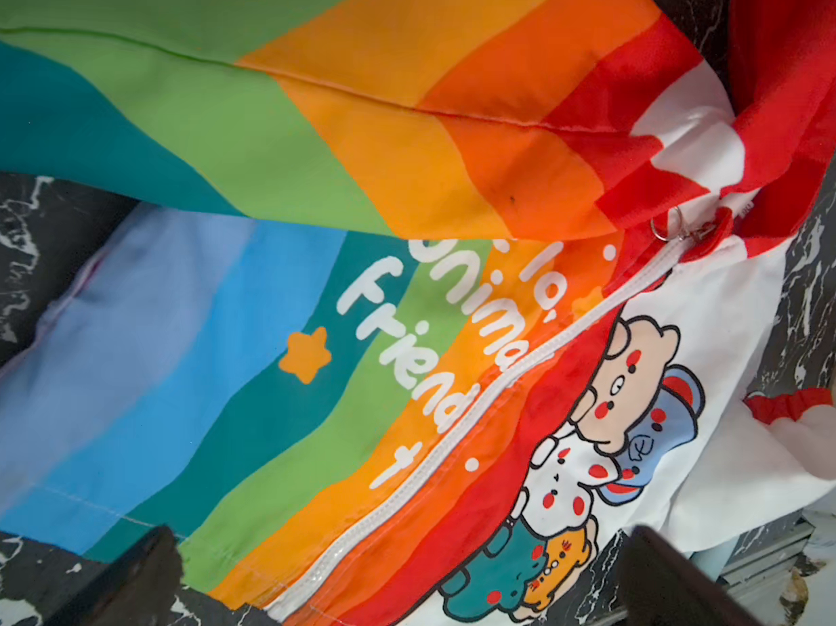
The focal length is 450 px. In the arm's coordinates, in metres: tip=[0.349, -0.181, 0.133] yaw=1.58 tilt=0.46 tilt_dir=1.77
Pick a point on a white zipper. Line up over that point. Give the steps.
White zipper: pixel (293, 598)
Spot straight below the gripper: (288, 334)
Offset right in the image ≈ -0.010 m
Offset up in the image ≈ -0.144 m
Image right, in the arm's axes = (cos(yaw), sin(yaw)) = (cos(1.58), sin(1.58)) = (-0.009, 1.000)
Image up, in the arm's axes = (-sin(yaw), cos(yaw)) = (-1.000, -0.009)
Move = offset right × image right + offset up × image up = -0.010 × (-0.009, 1.000) + (-0.144) × (-1.000, -0.009) = (0.144, -0.009) m
New position = tip + move = (0.349, -0.181) + (0.144, -0.009) = (0.493, -0.190) m
Distance to move = √(0.144² + (-0.009)²) = 0.144 m
Already lined up (within 0.02 m)? 0.144 ≥ 0.02, so no
